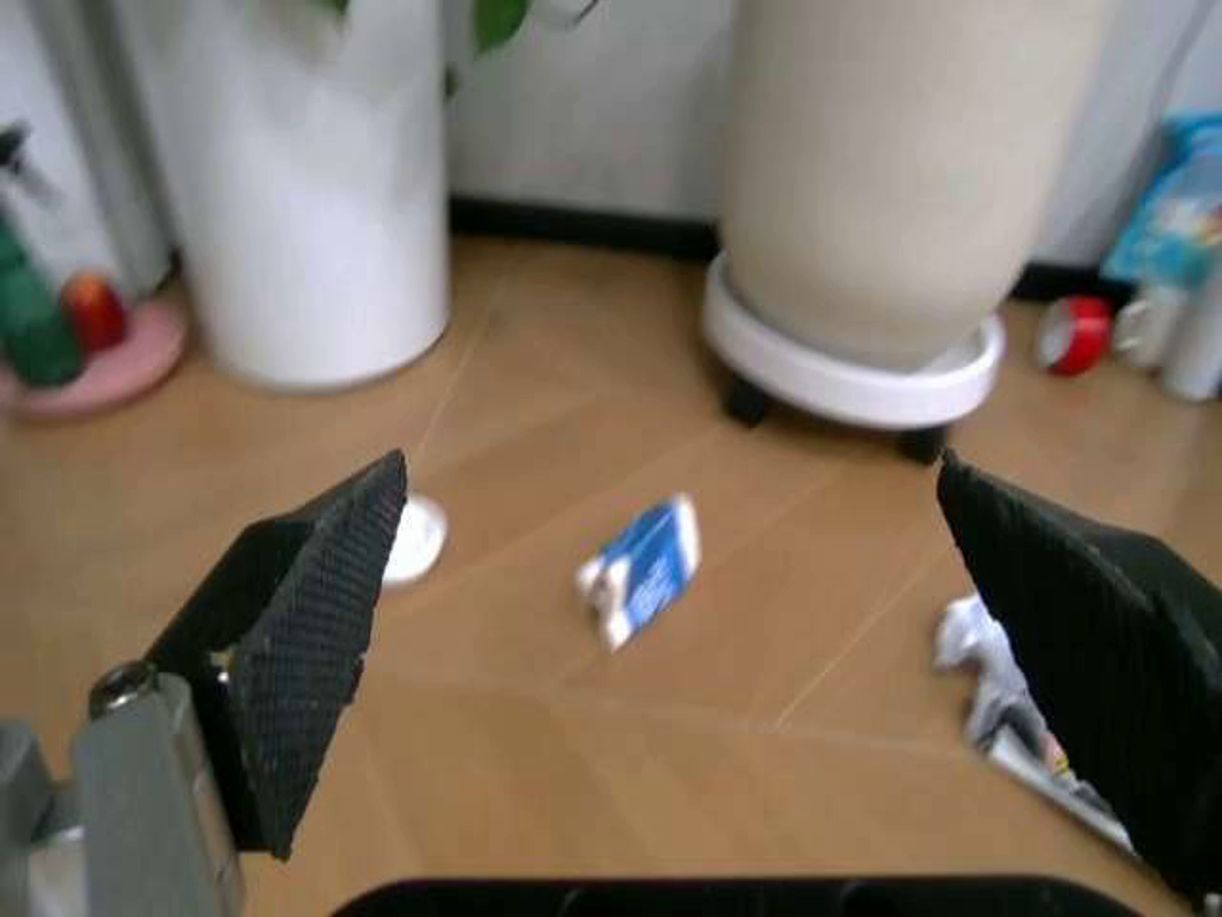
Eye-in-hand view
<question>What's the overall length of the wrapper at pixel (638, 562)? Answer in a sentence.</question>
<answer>Along its longest axis, the wrapper at pixel (638, 562) measures 124 mm.</answer>
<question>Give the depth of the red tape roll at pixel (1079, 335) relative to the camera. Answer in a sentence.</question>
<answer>The camera is separated from the red tape roll at pixel (1079, 335) by 924 mm.</answer>
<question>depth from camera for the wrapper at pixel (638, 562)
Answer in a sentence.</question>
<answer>Looking through the camera, the wrapper at pixel (638, 562) is about 573 mm away.</answer>
